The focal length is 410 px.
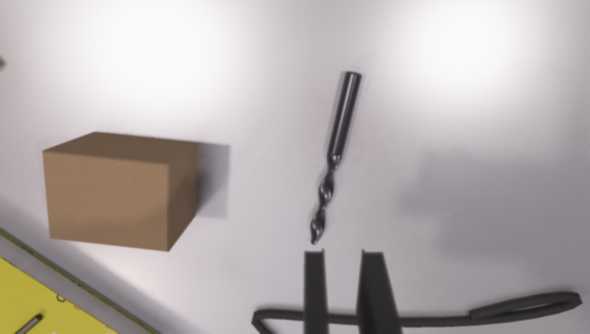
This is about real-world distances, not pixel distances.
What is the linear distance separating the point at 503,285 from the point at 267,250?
0.157 m

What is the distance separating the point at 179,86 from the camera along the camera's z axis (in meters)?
0.244

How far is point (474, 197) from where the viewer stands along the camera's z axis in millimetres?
252

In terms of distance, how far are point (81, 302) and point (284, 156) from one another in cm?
17.2

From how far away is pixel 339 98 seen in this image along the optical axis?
23.4 centimetres

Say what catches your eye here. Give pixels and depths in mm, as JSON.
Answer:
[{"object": "box", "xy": [121, 190], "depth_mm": 209}]

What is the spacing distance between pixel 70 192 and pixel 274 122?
0.384 ft

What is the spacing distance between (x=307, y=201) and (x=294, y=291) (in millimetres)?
66

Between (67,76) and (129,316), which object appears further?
(129,316)

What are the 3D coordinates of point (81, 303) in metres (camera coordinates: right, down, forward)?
(-0.145, 0.093, 0.276)

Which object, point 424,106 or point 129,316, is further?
point 129,316

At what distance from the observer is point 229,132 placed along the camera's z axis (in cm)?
25.0

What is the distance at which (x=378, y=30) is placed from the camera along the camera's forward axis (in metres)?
0.228

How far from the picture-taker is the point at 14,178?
26.7cm

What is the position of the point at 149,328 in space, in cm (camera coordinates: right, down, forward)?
(-10.5, 11.7, 29.4)

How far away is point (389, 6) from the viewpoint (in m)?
0.224

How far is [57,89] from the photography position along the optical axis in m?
0.248

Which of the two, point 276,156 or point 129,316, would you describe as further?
point 129,316
